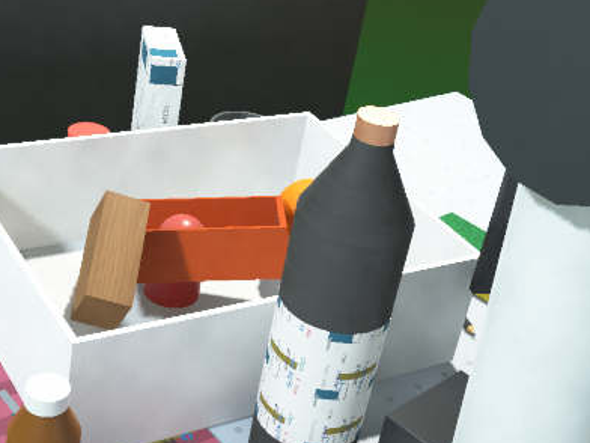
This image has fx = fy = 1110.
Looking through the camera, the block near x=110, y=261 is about 0.87 meters away.
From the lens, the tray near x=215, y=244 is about 0.96 meters away.
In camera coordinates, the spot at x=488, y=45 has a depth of 0.39 meters.
